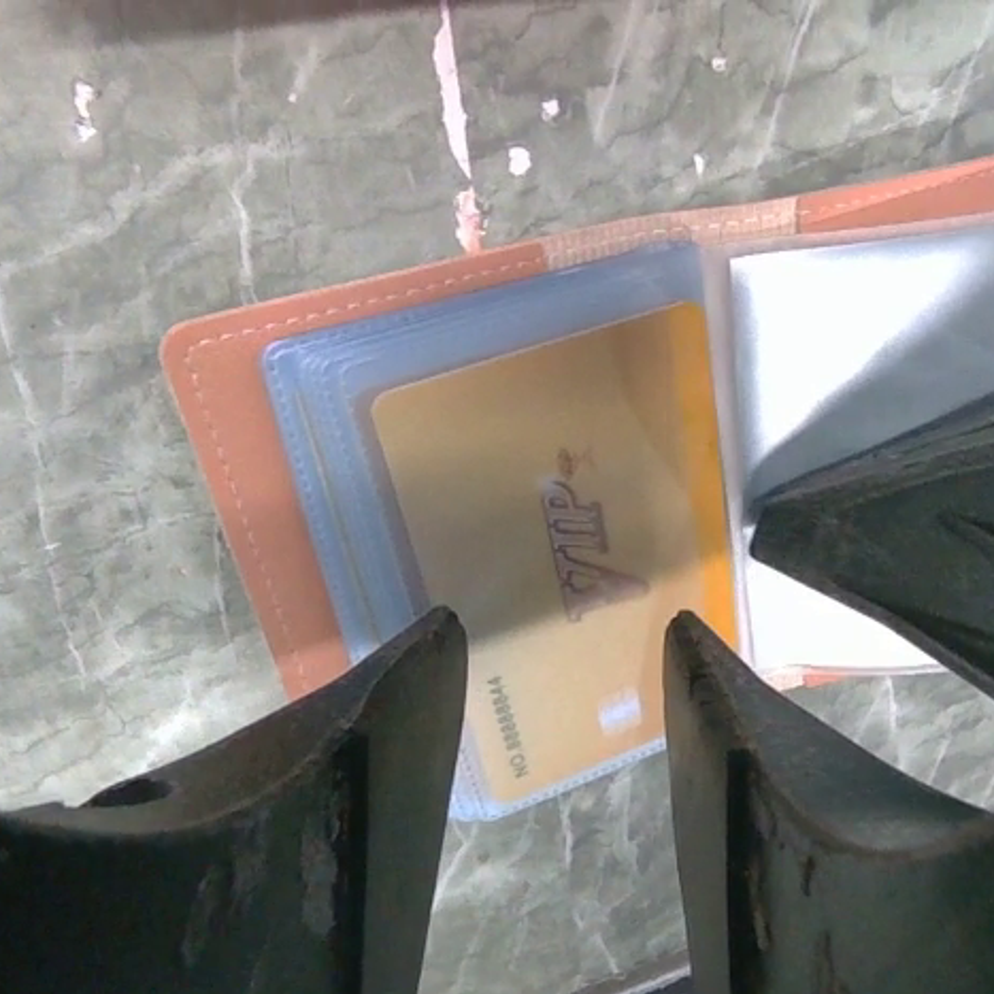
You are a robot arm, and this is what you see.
gripper tip distance to the yellow card located at 550,445 ... 2.9 centimetres
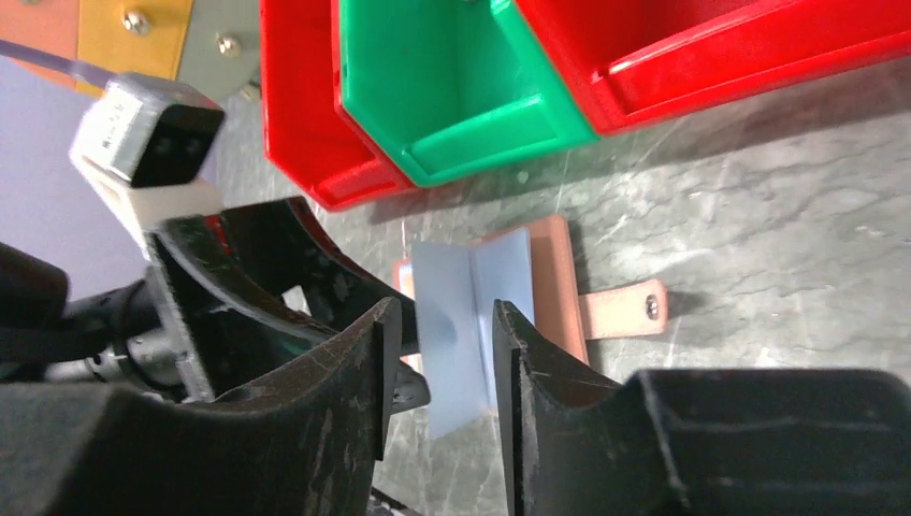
gripper tip distance to the green bin located at 457,97 ... 18.2 centimetres
